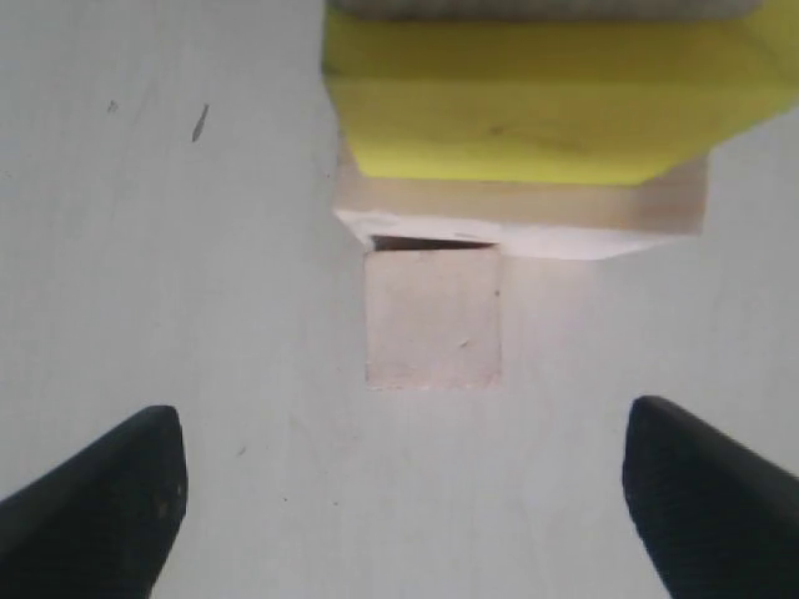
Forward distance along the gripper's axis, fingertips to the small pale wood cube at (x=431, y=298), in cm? Still 6.3 centimetres.
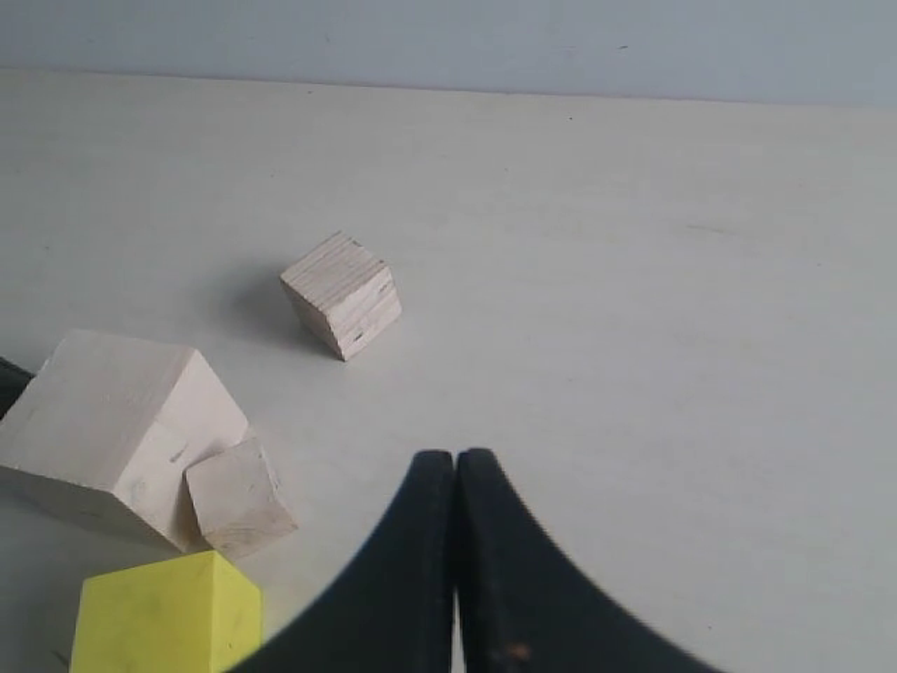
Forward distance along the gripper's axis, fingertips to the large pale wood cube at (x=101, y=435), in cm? Still 18.9 centimetres.
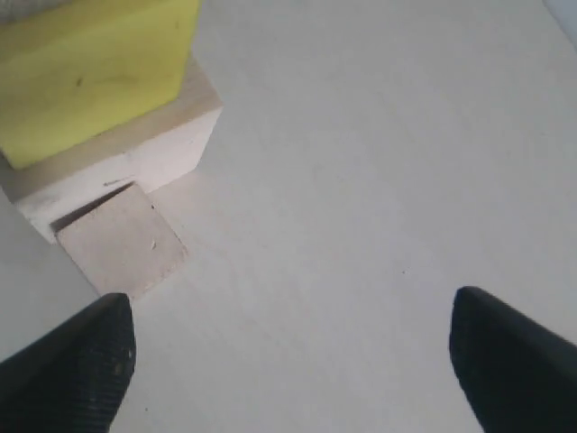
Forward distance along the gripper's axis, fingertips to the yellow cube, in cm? Still 1.6 centimetres.
